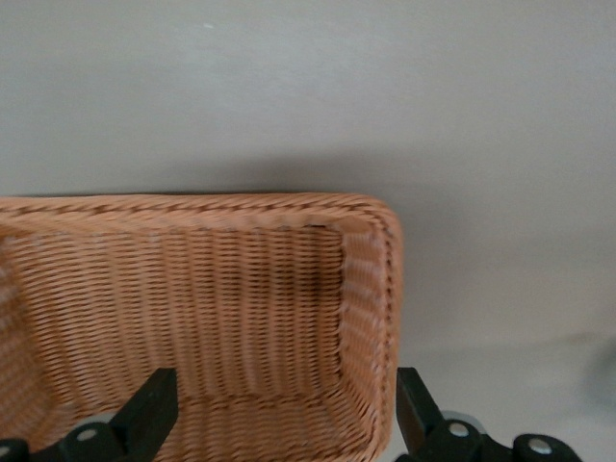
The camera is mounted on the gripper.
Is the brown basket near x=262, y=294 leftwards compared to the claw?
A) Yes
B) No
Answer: A
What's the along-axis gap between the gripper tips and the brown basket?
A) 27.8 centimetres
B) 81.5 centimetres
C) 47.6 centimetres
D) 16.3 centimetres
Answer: D
